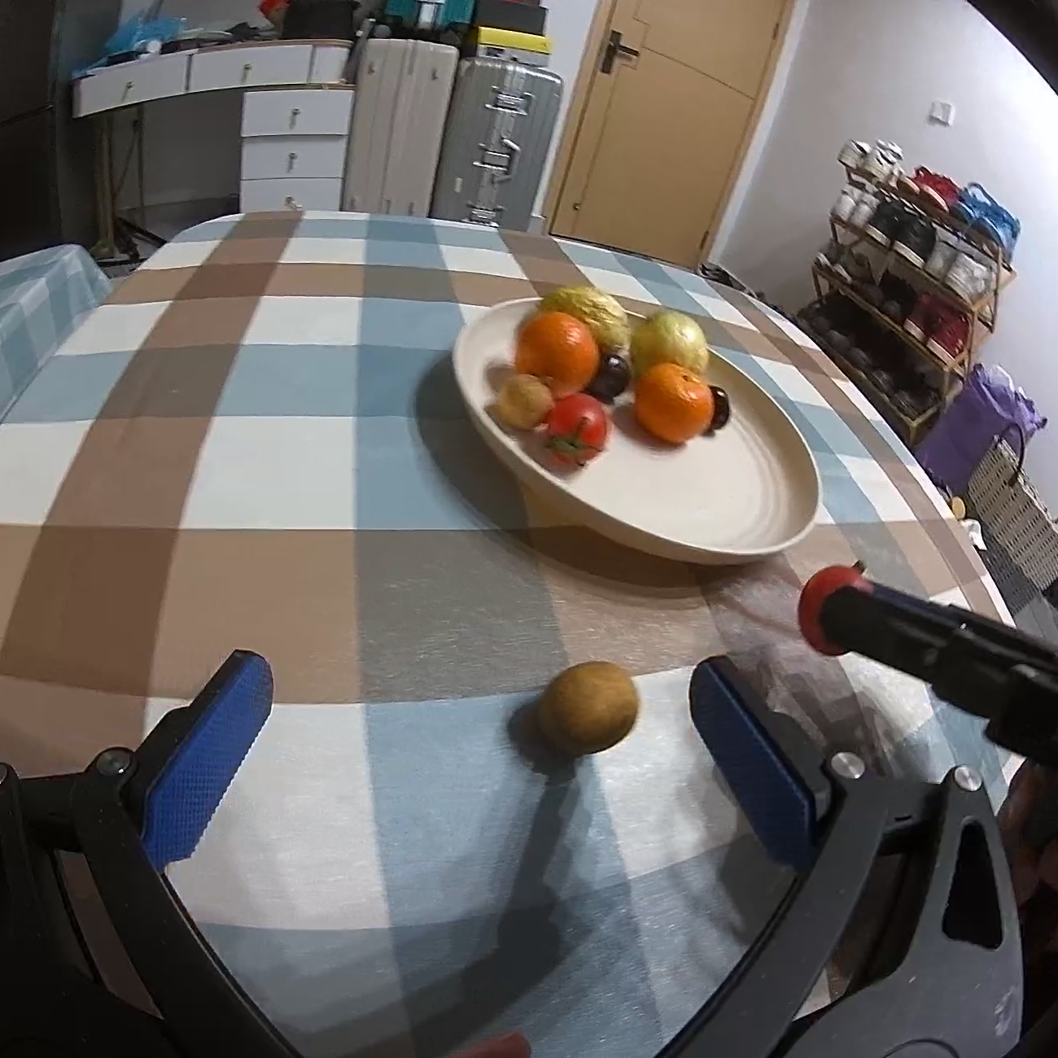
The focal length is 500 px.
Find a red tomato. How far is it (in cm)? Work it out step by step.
Position in the image: (575, 420)
Endpoints: (577, 394), (577, 465)
Apparent span = 465 - 394 = 71 px
Actual span ≈ 3.0 cm
Distance = focal length · actual span / apparent span = 500 · 3.0 / 71 = 21.1 cm
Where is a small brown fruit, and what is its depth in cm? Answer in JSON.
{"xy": [589, 703], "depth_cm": 12.2}
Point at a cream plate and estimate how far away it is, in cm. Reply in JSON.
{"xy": [729, 497], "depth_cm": 22.8}
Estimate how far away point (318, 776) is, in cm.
11.7
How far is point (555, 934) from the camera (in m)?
0.096
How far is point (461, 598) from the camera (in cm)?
16.6
